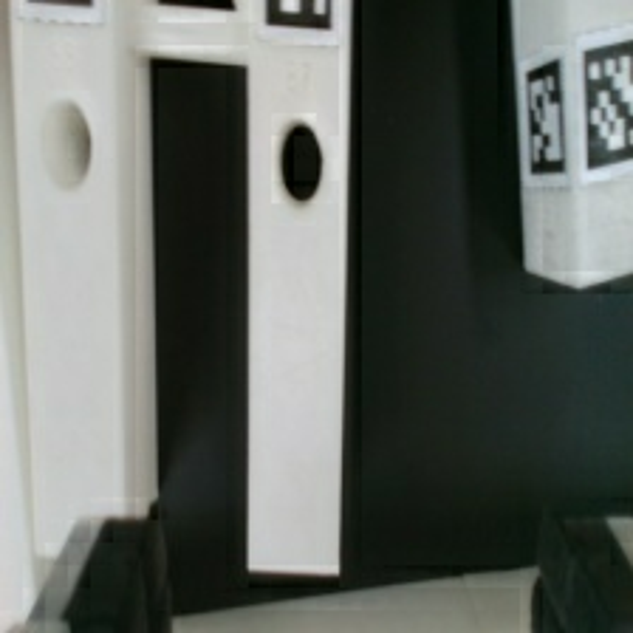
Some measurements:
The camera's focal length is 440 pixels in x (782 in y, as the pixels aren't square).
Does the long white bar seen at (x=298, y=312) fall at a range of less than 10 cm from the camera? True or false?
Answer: False.
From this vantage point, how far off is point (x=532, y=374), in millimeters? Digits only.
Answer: 174
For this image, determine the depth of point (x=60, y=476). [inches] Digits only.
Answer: 5.7
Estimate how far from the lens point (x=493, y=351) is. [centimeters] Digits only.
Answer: 17.3
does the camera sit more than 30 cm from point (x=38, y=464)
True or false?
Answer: False.
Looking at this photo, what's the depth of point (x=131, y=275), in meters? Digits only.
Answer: 0.149
